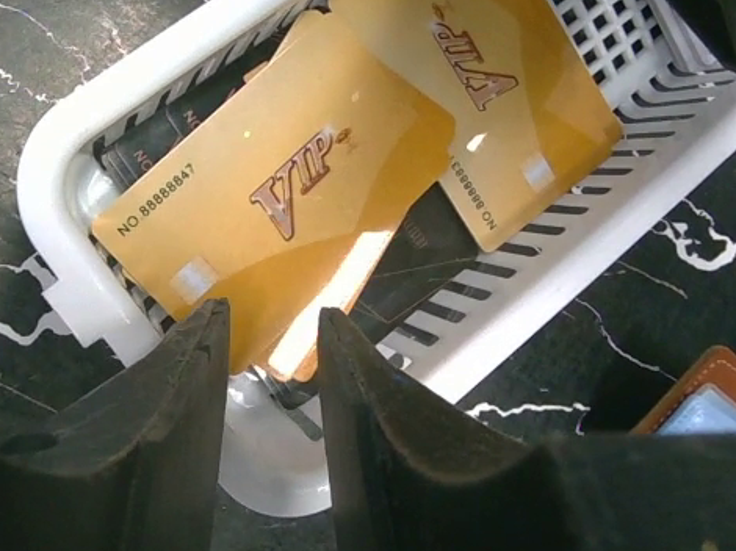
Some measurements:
the gold card @ (256, 221) forward offset from the gripper tips along the tool axis (cm) = 3.3
